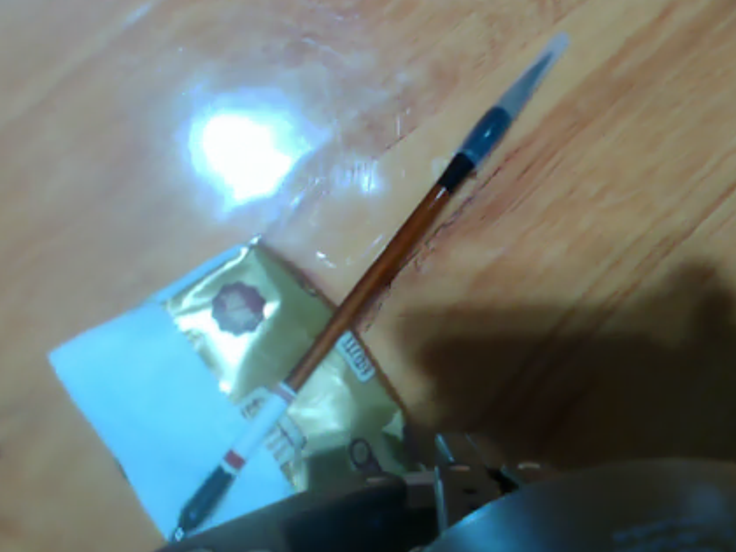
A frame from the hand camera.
- distance camera the point at (563, 414)
Answer in centimeters. Round it.
- 34 centimetres
- At which pixel can you see the brush, and how far away, in centimeters?
- (365, 286), 29 centimetres
